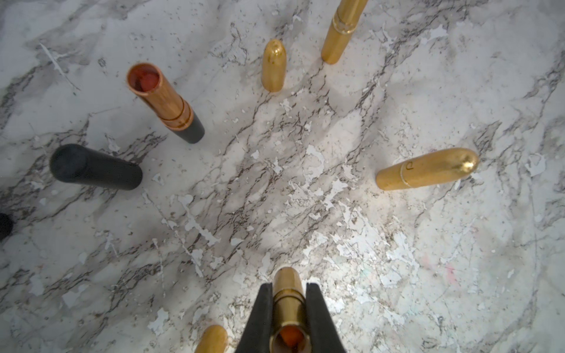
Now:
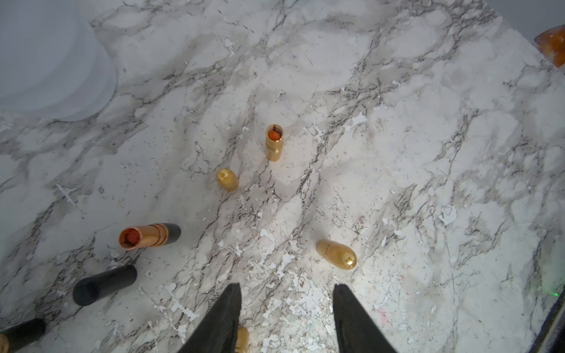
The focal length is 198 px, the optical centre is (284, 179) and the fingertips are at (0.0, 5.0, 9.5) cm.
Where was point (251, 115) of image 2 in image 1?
[305, 3]
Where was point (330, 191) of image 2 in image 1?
[397, 113]
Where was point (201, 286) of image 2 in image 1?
[226, 204]
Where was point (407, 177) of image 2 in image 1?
[490, 112]
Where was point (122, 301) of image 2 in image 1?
[120, 207]
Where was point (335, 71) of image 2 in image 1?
out of view
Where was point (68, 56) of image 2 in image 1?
out of view
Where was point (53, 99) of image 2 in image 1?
out of view
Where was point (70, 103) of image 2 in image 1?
out of view
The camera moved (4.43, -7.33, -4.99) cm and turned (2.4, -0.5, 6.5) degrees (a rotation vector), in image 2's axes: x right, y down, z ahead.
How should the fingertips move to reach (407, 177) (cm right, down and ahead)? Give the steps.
Same point in image 1: (490, 112)
Lens distortion: small
With the camera's turn undone = (490, 112) rotated by (-2.4, 0.5, -6.5) degrees = (482, 98)
Parallax in y = 98 - 177 = -79 px
Pixels from centre = 98 - 179 = -81 px
Depth = (focal length * move down - pixels from centre * move ahead) / parallax = (198 * (-7.33) - (-81) * (-4.99)) / (-79) = (-1451.34 - 404.19) / (-79) = -1855.53 / (-79) = 23.5 cm
Right of the camera = (x - centre x) * depth / focal length = (407 - 284) * 23.5 / 198 = 14.6 cm
Down from the camera = (y - centre y) * depth / focal length = (177 - 179) * 23.5 / 198 = -0.2 cm
Offset = (right, down, depth) - fingertips = (14.6, -0.2, 23.5) - (0.0, 5.0, 9.5) = (14.6, -5.2, 14.0) cm
If I closed now, would that point be between the fingertips? no
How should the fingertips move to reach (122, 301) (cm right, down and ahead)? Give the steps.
Same point in image 1: (120, 207)
Lens distortion: small, but non-square pixels can throw off triangulation
Depth ≈ 19.5 cm
Right of the camera ≈ -16.1 cm
Down from the camera ≈ 11.2 cm
Offset = (right, down, depth) - fingertips = (-16.1, 11.2, 19.5) - (0.0, 5.0, 9.5) = (-16.1, 6.2, 10.0) cm
If I closed now, would that point be between the fingertips? no
